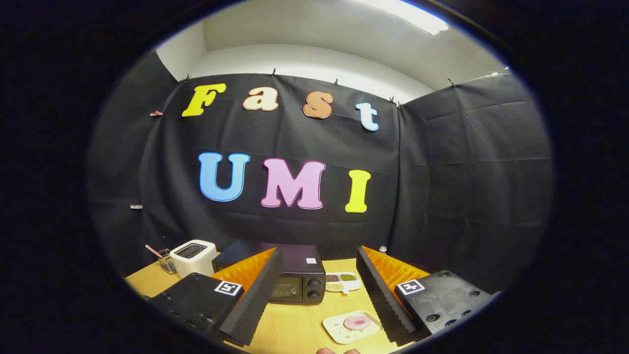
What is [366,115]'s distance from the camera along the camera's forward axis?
42.70 inches

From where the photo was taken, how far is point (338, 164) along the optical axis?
0.990m

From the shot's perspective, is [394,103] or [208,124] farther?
[394,103]

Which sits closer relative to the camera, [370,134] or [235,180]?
[235,180]

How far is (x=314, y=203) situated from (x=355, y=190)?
286 millimetres

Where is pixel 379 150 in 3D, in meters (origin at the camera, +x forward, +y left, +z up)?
(1.098, -0.439, 0.279)

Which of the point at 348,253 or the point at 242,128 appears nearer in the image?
the point at 242,128

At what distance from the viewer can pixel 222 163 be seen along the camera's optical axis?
780mm

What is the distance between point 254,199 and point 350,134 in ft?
2.524

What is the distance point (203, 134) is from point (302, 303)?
42.05 inches

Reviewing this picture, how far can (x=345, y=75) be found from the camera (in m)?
1.132

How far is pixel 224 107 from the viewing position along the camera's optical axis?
0.791 meters

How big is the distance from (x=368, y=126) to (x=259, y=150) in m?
0.791

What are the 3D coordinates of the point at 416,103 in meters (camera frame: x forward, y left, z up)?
(1.027, -0.842, 0.793)

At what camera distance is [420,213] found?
96.8cm

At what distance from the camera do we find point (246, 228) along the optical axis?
31.39 inches

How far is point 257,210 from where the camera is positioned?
0.825 metres
